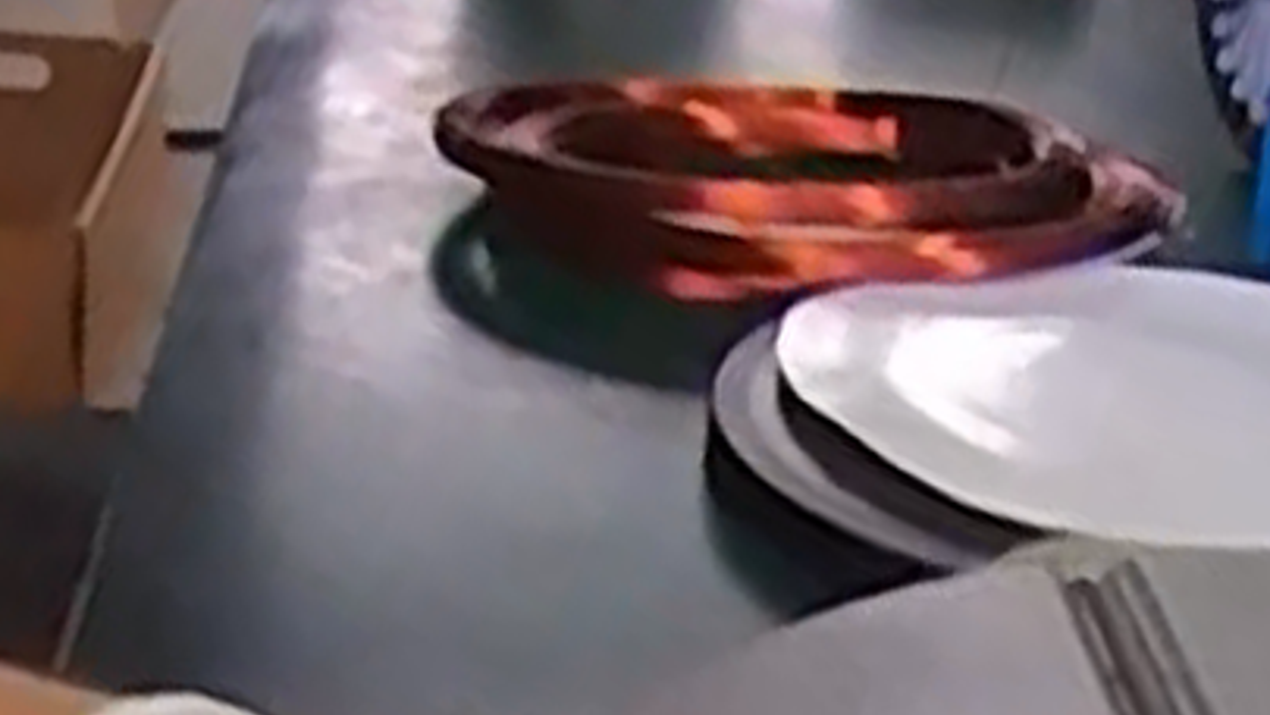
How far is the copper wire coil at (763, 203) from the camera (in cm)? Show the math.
Endpoints: (488, 189), (1179, 194)
True size ~ 22.5 cm
Size in pixels = sqrt((1179 - 488)**2 + (194 - 189)**2) = 691 px
Focal length ~ 2450 px
Depth = focal length * true size / size in pixels = 2450 * 22.5 / 691 = 79.8 cm
